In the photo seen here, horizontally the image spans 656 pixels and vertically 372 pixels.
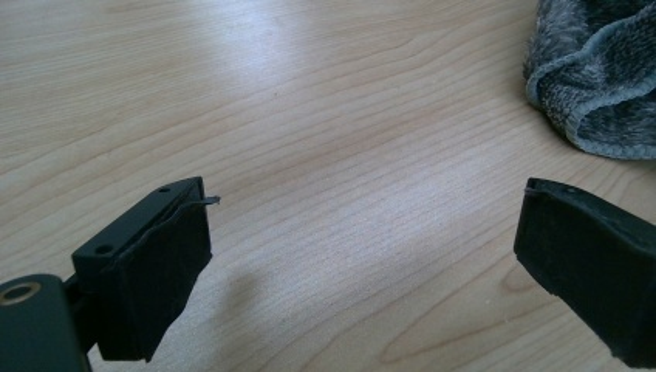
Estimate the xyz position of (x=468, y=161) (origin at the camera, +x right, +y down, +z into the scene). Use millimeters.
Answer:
(61, -10, 146)

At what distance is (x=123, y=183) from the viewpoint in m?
0.13

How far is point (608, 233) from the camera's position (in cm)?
6.5

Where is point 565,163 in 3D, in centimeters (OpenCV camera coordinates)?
(10.5, -1.0, 14.7)

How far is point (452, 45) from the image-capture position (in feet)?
0.62

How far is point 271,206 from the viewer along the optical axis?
0.429ft

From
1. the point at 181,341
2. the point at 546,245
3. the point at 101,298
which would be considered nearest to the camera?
the point at 101,298

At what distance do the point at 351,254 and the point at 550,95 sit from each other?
11.6cm

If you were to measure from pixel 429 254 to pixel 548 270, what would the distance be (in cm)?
4.5

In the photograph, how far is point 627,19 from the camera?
14.3cm

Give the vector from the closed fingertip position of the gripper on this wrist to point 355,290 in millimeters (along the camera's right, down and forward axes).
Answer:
(0, 34, 4)

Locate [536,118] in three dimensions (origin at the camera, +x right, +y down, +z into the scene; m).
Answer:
(0.100, -0.032, 0.161)

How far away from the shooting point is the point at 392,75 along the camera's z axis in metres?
0.17

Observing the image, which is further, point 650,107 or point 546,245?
point 650,107

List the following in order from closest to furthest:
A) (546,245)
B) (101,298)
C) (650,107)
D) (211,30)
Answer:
(101,298) → (546,245) → (650,107) → (211,30)

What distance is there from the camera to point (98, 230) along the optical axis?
122mm

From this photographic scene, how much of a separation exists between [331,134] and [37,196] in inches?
4.71

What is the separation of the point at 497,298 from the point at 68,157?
0.18 m

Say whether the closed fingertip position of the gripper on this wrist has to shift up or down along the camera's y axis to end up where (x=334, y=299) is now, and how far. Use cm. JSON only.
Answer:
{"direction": "down", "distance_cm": 3.6}

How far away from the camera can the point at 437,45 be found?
187 millimetres

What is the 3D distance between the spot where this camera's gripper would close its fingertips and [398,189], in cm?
3.2

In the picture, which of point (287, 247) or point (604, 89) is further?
point (604, 89)

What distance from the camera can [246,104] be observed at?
6.23 inches

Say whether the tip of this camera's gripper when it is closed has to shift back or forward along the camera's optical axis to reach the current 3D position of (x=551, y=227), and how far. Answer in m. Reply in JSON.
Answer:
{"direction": "back", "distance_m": 0.032}

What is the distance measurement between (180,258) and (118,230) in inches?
0.63

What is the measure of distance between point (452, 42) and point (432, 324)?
6.06 inches

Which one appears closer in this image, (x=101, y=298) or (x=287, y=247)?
(x=101, y=298)
